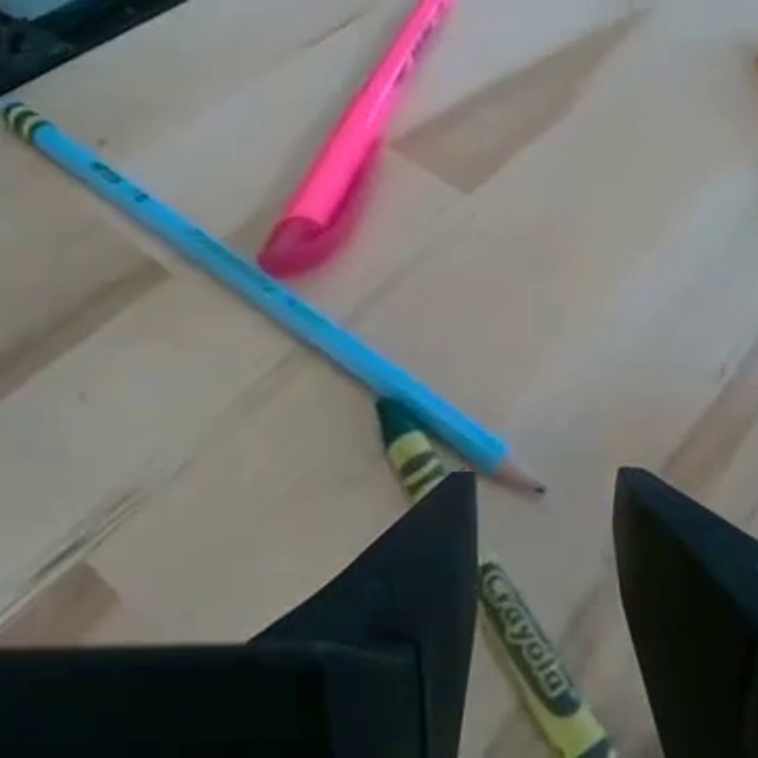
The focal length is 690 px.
the pink highlighter vertical displacement from TCP boresight, wrist camera:
Up 3.6 cm
measured depth of the light blue pencil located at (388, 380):
15.5 cm
the pink highlighter along-axis offset from the fingertips:
8.1 cm
